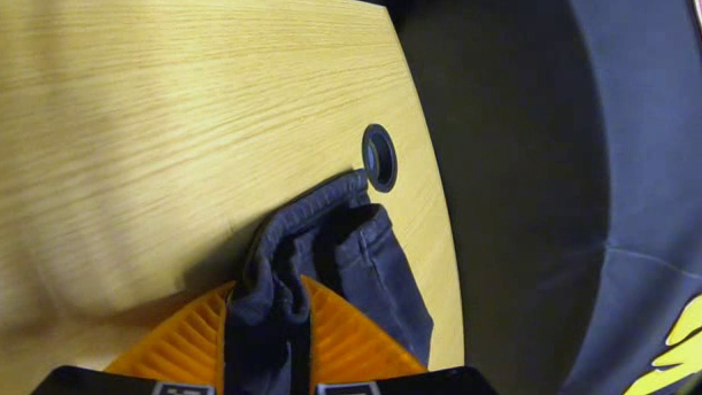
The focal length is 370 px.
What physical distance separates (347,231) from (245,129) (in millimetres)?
78

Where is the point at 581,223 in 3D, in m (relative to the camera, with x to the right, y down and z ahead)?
(0.254, 0.043, 0.345)

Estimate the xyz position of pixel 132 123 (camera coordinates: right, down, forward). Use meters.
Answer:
(-0.081, -0.030, 0.117)

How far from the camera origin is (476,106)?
36.8cm

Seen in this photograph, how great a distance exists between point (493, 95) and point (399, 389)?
0.35m

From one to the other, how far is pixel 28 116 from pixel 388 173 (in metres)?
0.26

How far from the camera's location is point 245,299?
129mm

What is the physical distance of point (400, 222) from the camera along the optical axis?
0.32m

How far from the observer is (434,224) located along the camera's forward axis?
399 millimetres

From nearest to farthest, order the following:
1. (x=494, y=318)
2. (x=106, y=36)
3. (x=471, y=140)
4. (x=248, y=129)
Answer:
1. (x=106, y=36)
2. (x=248, y=129)
3. (x=471, y=140)
4. (x=494, y=318)

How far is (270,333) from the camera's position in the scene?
0.432ft

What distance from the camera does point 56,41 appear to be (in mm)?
87

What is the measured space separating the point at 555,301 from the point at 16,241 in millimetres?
503

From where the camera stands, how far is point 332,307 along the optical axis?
131mm

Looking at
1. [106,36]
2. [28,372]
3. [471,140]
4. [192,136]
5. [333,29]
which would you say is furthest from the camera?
[471,140]

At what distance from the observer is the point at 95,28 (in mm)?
100

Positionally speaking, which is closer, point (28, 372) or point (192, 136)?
point (28, 372)

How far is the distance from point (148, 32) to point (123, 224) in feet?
0.30

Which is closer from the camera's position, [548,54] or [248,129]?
[248,129]

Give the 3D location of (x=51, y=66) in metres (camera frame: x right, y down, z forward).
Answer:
(-0.101, -0.048, 0.086)

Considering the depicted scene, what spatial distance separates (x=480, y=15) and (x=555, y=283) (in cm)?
35.2

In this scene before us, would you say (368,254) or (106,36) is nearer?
(106,36)

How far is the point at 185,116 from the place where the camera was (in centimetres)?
13.9
